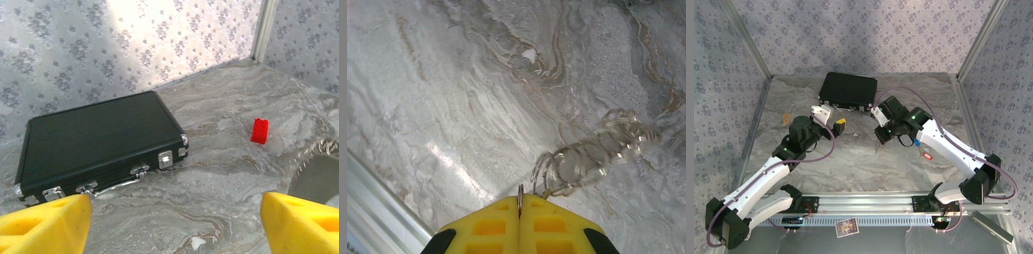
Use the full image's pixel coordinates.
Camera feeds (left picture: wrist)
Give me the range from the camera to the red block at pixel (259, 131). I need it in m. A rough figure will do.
0.47 m
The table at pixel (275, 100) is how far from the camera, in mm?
585 mm
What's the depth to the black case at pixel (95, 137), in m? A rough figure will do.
0.40 m
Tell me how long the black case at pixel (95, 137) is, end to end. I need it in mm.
292 mm
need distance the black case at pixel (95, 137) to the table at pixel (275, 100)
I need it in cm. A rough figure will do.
49 cm
